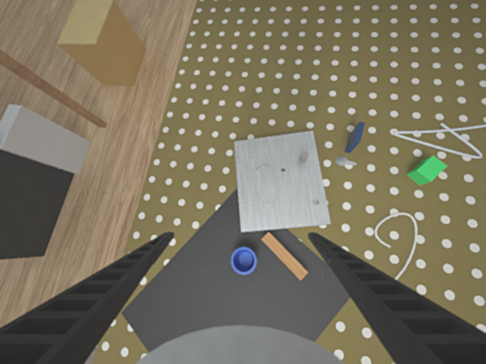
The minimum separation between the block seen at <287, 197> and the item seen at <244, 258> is 3 cm.
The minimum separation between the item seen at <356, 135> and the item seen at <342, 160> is 1 cm.
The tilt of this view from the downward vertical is 17 degrees.
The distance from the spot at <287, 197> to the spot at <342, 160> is 14 cm.
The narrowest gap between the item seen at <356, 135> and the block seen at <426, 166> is 11 cm.
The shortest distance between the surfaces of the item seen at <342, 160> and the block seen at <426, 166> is 10 cm.
